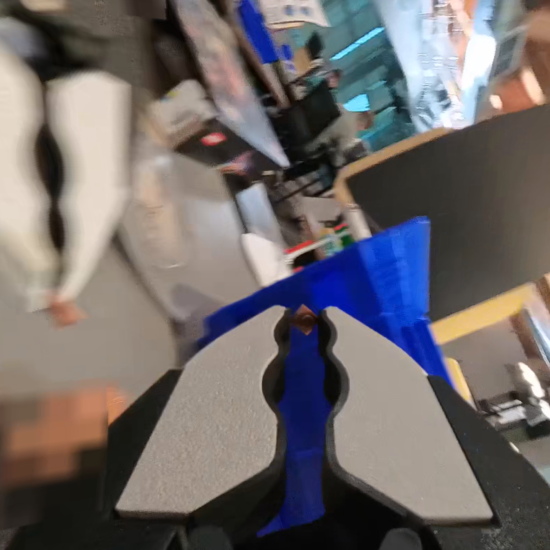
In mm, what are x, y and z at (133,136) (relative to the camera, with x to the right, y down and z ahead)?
(-60, -57, 181)

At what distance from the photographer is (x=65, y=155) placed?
15.8cm

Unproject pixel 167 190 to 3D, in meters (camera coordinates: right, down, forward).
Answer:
(-0.105, -0.079, 0.405)

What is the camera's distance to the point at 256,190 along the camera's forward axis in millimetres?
783

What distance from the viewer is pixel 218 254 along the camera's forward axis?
0.488 m

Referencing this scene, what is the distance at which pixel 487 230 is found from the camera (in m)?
0.621

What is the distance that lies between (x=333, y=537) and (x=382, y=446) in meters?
0.117

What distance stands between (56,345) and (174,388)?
0.586ft

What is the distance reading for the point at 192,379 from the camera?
9.1 cm

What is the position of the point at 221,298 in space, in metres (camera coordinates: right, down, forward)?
(-0.059, 0.032, 0.445)

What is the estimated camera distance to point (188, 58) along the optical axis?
0.628m

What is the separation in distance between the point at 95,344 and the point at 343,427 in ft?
0.742

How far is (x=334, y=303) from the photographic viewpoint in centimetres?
29.1

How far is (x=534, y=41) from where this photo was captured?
431.5cm

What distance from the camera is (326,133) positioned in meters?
4.211
